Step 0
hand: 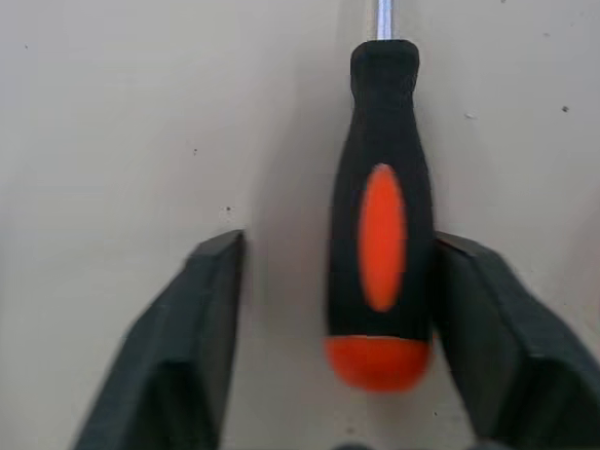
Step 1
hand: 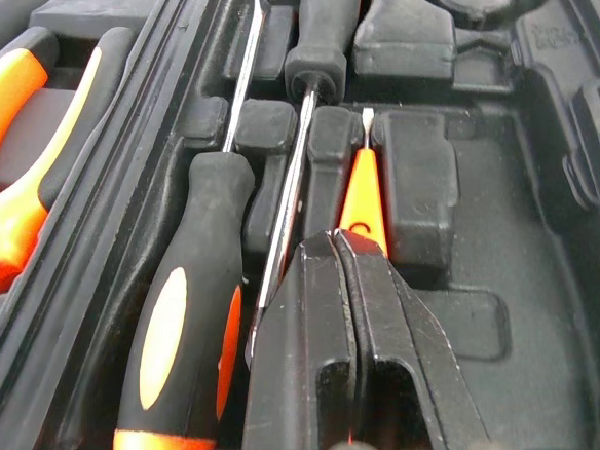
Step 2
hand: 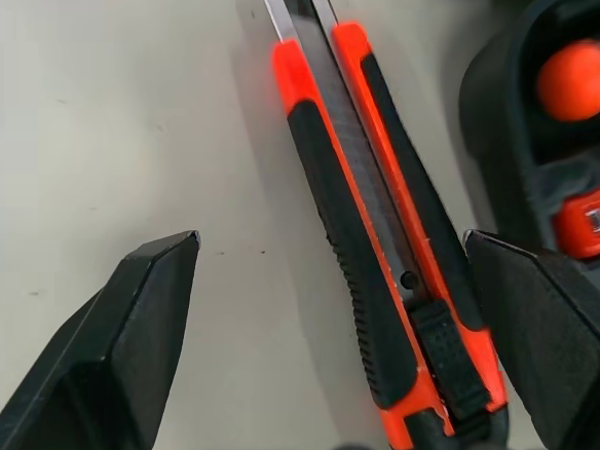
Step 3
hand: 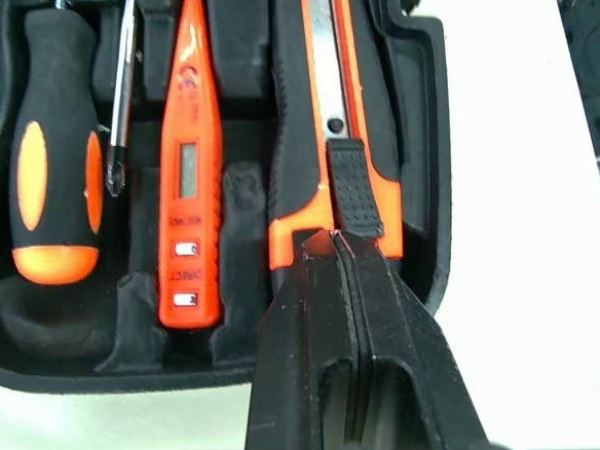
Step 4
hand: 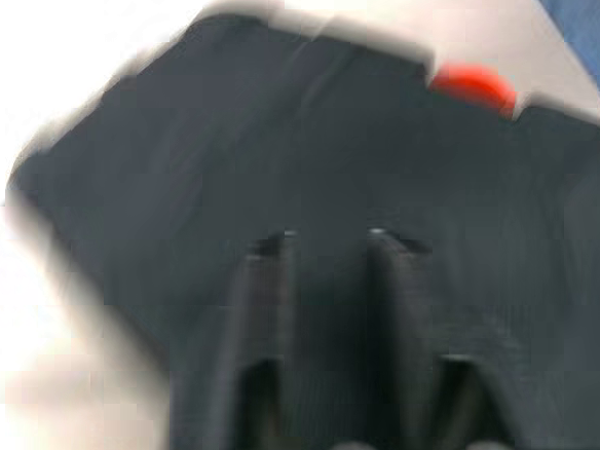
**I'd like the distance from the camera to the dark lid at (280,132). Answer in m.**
0.152

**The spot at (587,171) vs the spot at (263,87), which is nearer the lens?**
spot at (587,171)

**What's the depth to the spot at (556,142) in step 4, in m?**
0.148

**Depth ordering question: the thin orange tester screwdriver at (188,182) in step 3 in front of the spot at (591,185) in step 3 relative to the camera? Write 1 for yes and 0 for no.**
1

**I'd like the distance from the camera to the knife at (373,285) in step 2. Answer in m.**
0.118

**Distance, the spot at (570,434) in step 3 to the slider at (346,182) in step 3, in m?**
0.114

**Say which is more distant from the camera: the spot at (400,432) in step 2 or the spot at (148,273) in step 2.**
spot at (400,432) in step 2

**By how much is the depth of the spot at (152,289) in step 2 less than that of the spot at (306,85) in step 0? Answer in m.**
0.037

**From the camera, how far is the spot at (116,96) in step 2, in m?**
0.118

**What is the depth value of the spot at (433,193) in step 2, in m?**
0.120

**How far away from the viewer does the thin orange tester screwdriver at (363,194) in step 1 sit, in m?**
0.112

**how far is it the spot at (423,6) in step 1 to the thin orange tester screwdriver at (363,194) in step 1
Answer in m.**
0.085

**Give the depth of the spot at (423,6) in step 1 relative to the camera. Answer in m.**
0.148

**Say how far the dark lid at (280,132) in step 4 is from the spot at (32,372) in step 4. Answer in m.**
0.139

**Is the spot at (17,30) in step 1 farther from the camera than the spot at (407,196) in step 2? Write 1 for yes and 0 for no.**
1

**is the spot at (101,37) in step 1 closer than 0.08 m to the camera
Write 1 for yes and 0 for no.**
0

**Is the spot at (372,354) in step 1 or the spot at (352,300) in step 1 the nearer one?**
spot at (372,354) in step 1

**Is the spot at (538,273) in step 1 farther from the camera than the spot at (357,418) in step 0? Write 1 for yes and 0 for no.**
1

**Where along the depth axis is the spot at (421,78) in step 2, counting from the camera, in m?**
0.129

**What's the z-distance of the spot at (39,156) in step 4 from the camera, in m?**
0.152

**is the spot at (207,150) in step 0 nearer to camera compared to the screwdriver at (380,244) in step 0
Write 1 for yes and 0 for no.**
0

